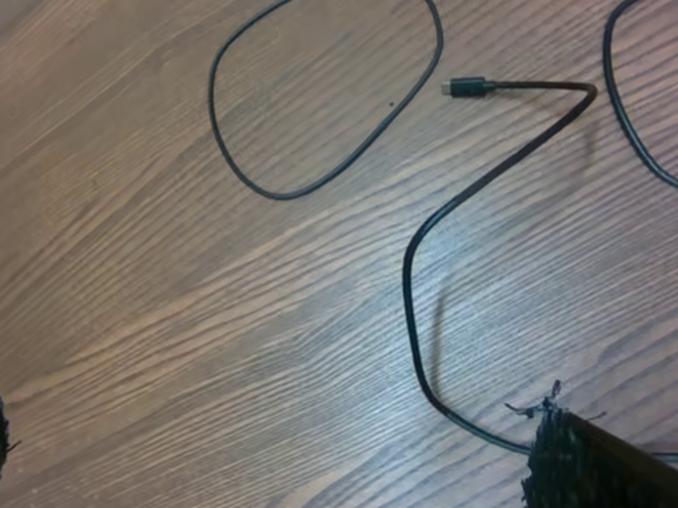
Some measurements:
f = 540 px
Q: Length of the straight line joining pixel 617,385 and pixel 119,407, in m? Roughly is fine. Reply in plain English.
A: A string stretched from pixel 617,385 to pixel 119,407 would measure 0.34 m.
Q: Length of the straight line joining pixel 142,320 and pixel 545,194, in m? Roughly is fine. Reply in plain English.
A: A string stretched from pixel 142,320 to pixel 545,194 would measure 0.31 m.
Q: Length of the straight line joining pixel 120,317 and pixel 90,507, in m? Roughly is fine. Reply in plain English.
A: A string stretched from pixel 120,317 to pixel 90,507 would measure 0.15 m.
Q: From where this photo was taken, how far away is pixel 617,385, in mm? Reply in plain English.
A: Measured from the camera, pixel 617,385 is 330 mm away.
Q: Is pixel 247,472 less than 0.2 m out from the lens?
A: no
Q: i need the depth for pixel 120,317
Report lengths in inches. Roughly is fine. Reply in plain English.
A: Pixel 120,317 lies at roughly 17 in from the camera.
